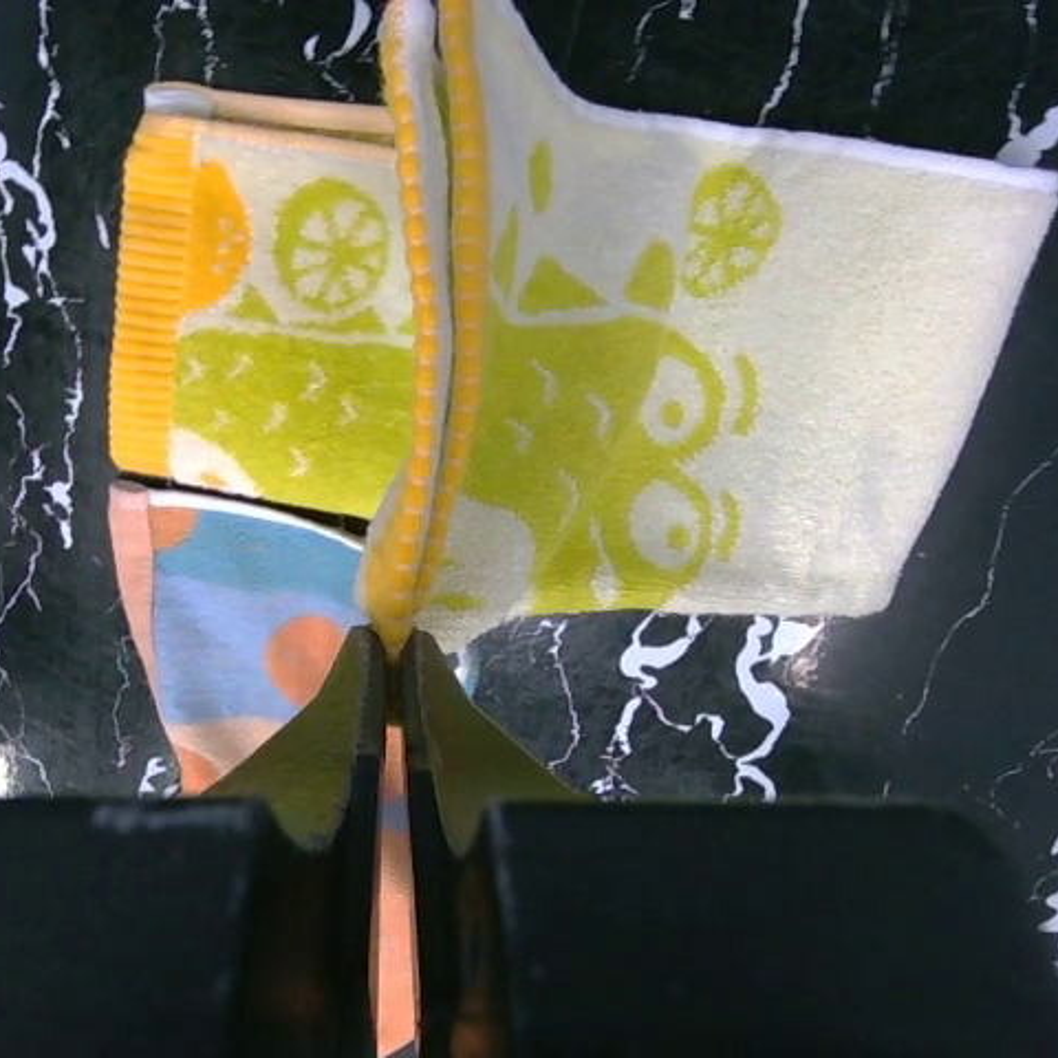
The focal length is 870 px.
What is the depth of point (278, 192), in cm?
24.7
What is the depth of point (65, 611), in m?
0.33
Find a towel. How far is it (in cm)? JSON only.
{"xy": [265, 325], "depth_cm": 26.0}
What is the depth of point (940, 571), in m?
0.28
